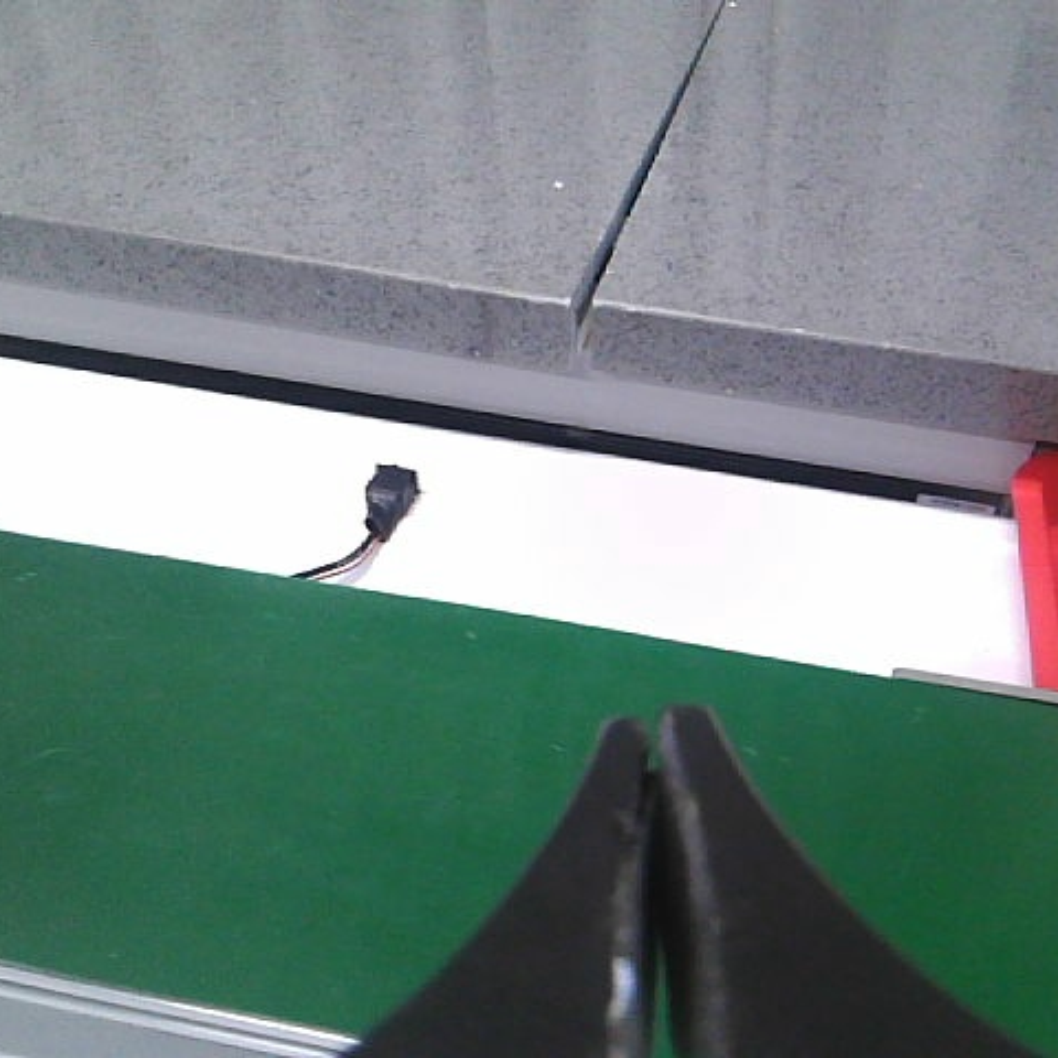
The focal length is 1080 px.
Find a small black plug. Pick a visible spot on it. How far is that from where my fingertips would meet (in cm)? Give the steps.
Where the fingertips would meet: pixel (675, 801), depth ≈ 11.7 cm
Small black plug: pixel (393, 490), depth ≈ 51.5 cm
Forward = object depth − fingertip depth = 51.5 − 11.7 = 39.8 cm
Right of the fingertips ≈ -12.4 cm
Down from the fingertips ≈ -3.8 cm
Straight-line distance = √(forward² + right² + down²) = √(39.8² + (-12.4)² + (-3.8)²) = 41.9 cm
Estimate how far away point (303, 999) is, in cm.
28.5
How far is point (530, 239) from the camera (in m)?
0.528
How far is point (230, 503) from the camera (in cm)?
52.1
